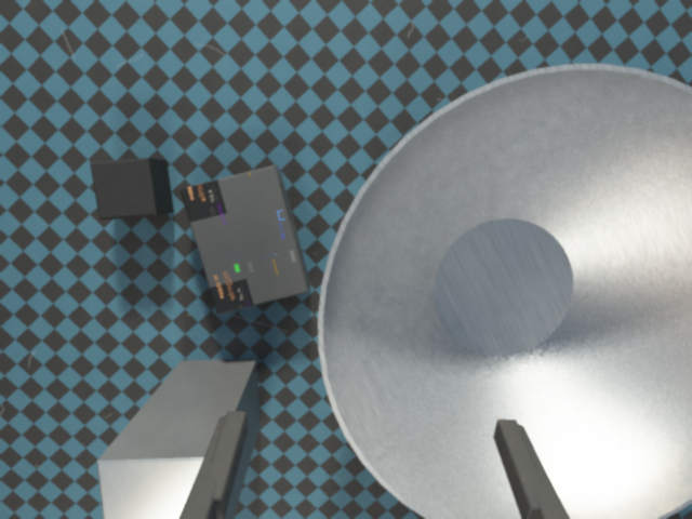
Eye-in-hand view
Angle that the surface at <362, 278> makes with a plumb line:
42°
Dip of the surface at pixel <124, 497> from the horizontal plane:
0°
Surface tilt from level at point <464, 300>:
0°
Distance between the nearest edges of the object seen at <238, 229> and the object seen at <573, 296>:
30 mm
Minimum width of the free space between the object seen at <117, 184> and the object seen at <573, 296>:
94 mm
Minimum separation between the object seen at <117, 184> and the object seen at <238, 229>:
11 mm
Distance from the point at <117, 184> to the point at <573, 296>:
249 mm
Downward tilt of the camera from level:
80°
